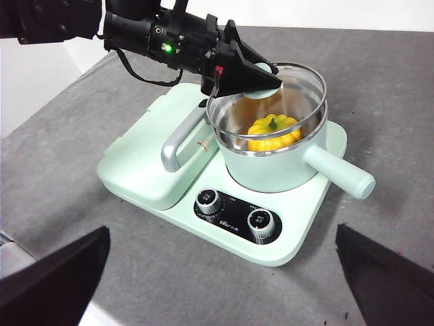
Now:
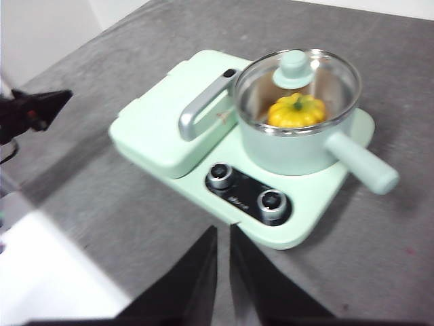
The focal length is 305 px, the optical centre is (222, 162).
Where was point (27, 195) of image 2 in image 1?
[21, 244]
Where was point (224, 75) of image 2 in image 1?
[199, 106]
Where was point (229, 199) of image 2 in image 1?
[219, 223]
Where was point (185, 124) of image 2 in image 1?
[168, 156]
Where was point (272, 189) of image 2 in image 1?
[259, 208]
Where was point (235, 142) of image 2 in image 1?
[219, 167]
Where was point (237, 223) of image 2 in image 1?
[229, 246]
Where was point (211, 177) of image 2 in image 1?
[200, 204]
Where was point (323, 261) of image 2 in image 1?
[318, 272]
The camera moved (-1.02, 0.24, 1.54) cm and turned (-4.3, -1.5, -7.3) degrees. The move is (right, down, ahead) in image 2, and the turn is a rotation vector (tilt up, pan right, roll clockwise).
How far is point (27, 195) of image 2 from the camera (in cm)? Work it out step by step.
Same point in image 1: (21, 244)
Lens distortion: small
Corrected for the turn = (21, 244) rotated by (4.3, 1.5, 7.3) degrees = (28, 194)
Disparity in x = 28 - 27 = 1 px, too small to triangulate
Estimated depth ≈ 55.6 cm
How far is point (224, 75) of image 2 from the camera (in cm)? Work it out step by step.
Same point in image 1: (199, 106)
Lens distortion: small
Corrected for the turn = (199, 106) rotated by (4.3, 1.5, 7.3) degrees = (216, 80)
Disparity in x = 216 - 224 = -8 px, too small to triangulate
Estimated depth ≈ 46.1 cm
